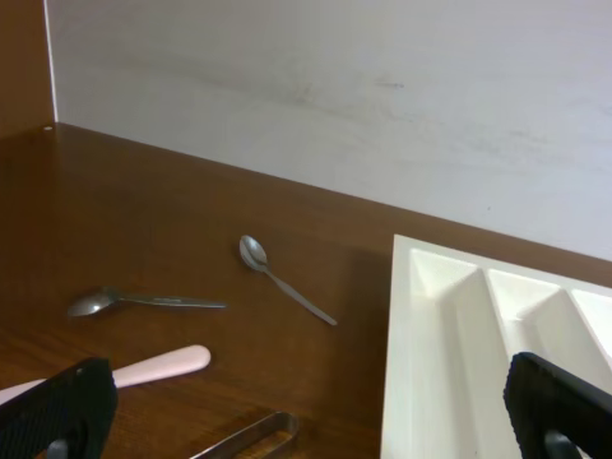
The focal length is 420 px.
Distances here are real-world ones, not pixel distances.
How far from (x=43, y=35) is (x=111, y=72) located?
0.416ft

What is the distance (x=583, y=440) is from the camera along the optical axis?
0.226 feet

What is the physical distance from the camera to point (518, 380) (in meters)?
0.090

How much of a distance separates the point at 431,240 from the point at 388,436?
0.356m

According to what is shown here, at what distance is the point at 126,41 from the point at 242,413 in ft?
1.906

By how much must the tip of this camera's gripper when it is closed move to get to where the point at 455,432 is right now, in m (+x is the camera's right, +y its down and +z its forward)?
(0.106, 0.112, 0.197)

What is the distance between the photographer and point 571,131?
19.89 inches

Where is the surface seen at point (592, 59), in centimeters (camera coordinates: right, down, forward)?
(33.2, -19.7, 46.8)

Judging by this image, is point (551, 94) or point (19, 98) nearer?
point (551, 94)

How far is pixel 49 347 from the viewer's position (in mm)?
305

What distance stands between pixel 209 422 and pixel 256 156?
1.449 feet

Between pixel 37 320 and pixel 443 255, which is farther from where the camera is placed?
pixel 443 255

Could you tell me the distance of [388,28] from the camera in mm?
516

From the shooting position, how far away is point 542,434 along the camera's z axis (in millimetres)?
81

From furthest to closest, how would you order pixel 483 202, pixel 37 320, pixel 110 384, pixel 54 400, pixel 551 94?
pixel 483 202, pixel 551 94, pixel 37 320, pixel 110 384, pixel 54 400

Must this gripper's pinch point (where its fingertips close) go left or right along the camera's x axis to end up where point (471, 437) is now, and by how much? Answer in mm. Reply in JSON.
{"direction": "right", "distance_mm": 116}

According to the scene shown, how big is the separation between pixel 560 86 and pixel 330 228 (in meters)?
0.326

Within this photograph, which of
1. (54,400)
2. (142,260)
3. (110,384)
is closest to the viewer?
(54,400)

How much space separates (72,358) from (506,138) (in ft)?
1.743

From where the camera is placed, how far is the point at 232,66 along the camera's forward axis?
1.952ft

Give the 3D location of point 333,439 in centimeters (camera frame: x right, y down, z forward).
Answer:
(1.8, 14.0, 27.5)

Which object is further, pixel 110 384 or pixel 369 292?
pixel 369 292

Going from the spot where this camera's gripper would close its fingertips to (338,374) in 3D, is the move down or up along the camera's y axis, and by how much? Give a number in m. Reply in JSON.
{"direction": "down", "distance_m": 0.079}

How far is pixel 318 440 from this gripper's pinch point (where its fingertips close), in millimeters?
206

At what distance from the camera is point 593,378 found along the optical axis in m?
0.309

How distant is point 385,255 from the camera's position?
0.492m

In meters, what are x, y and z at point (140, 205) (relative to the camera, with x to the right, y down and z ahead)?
(-0.199, -0.029, 0.504)
